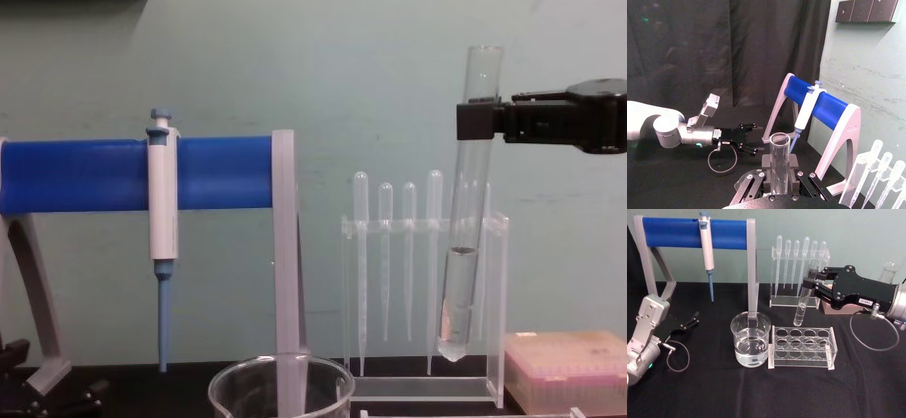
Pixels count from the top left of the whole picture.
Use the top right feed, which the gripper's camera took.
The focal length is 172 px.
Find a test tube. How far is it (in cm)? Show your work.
Location: (779, 149)
Endpoints: (770, 163), (790, 163)
Size in the image = 790 - 770 = 20 px
Actual size ≈ 1.6 cm
Depth = focal length × actual size / size in the image = 172 × 1.6 / 20 = 13.8 cm
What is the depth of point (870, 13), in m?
0.66
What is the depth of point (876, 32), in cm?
67.2
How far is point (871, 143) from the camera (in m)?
0.75
